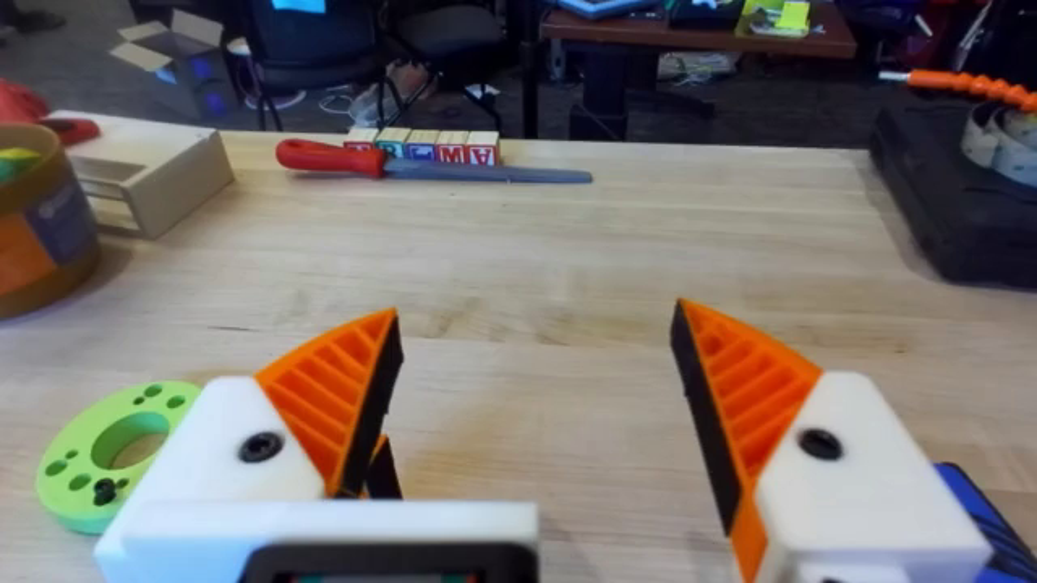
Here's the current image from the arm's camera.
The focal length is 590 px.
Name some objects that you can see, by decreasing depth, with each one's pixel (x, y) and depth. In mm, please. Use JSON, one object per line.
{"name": "open cardboard box", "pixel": [185, 67], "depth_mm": 2833}
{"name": "black office chair", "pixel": [459, 46], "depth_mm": 2366}
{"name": "black office chair", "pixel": [290, 49], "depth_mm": 2020}
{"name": "wooden desk", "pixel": [621, 54], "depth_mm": 1392}
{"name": "file with red handle", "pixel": [298, 154], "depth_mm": 577}
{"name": "open cardboard box", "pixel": [140, 178], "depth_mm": 484}
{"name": "black plastic case", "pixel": [974, 224], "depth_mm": 423}
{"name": "brown round container", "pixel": [49, 240], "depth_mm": 419}
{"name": "wooden desk", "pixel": [538, 366], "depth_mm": 390}
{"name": "green plastic ring", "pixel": [76, 480], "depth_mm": 305}

